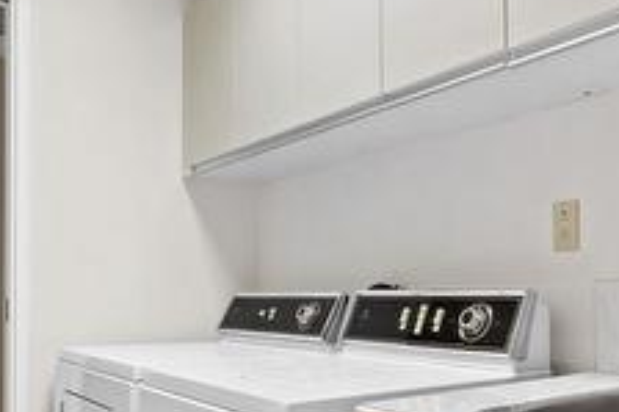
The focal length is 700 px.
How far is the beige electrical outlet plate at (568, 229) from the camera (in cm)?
163.6
